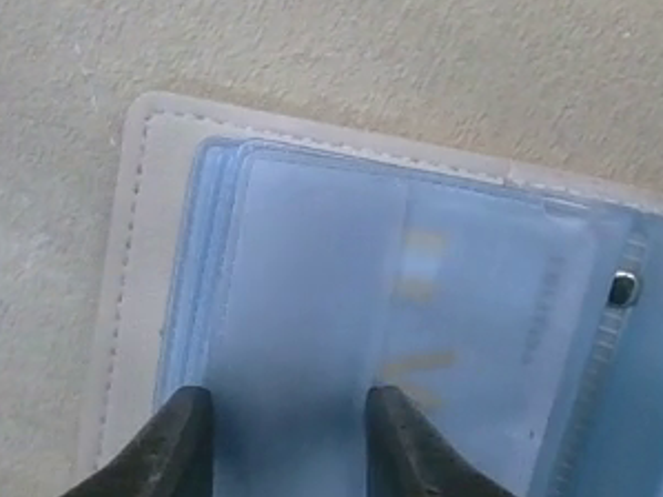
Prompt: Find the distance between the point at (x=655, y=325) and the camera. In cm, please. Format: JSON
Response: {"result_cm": 15.6}

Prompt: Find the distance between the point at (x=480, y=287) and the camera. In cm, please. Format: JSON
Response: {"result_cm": 15.4}

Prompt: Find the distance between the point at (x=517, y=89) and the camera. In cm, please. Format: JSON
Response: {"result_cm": 14.9}

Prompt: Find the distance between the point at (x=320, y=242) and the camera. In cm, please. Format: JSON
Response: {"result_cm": 15.3}

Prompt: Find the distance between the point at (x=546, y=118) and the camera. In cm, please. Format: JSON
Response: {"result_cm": 15.0}

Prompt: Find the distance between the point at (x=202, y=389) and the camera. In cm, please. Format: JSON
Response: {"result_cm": 15.8}

